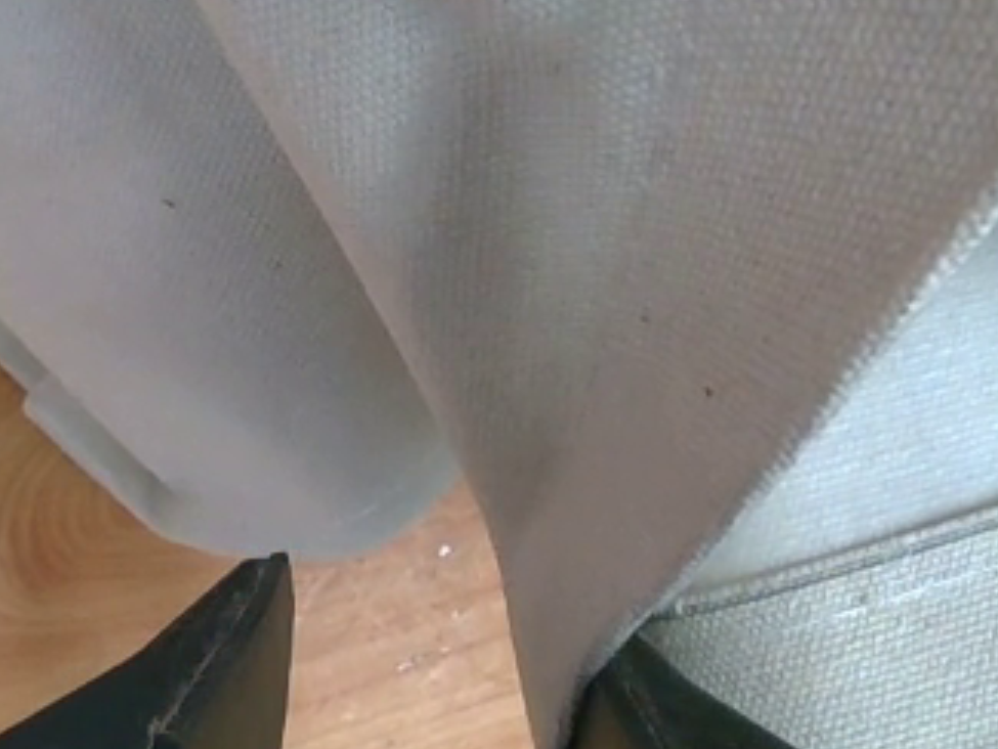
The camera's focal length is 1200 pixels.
Is the point at (713, 112) left or right of the gripper, and by how much?
0.021 m right.
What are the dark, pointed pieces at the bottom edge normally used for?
gripping and picking things up
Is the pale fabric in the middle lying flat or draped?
draped
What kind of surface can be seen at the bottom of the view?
a light brown wood-look surface
depth from camera for the point at (713, 112)
About 0.081 m.
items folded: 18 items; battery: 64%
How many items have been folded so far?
18 items
